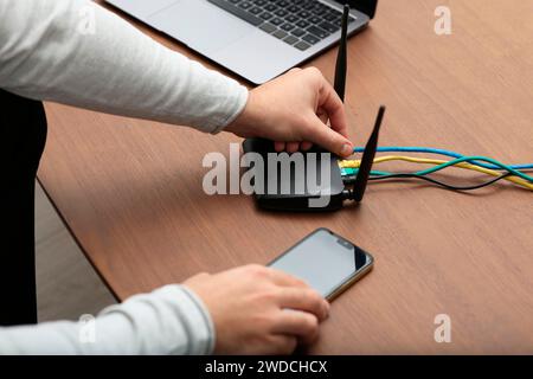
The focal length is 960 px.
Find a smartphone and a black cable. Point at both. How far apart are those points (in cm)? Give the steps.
Smartphone: pixel (325, 262), depth ~ 112.7 cm
Black cable: pixel (434, 181), depth ~ 121.5 cm
Gap across the image ~ 17.3 cm
Depth gap = 121.5 - 112.7 = 8.8 cm
Distance = sqrt(gap across the image**2 + depth gap**2) = sqrt(17.3**2 + 8.8**2) = 19.4 cm
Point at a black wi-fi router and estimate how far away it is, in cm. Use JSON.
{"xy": [300, 180], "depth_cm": 118.5}
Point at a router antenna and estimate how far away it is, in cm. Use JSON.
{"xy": [342, 57], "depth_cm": 123.7}
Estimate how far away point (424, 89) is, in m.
1.333
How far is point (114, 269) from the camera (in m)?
1.116
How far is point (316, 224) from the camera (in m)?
1.172
